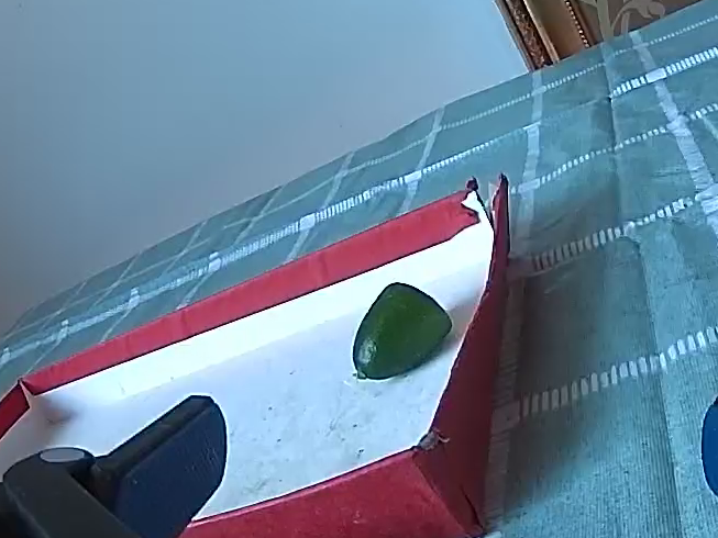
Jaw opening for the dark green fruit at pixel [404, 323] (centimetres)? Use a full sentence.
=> Measured across, the dark green fruit at pixel [404, 323] comes to 2.9 cm.
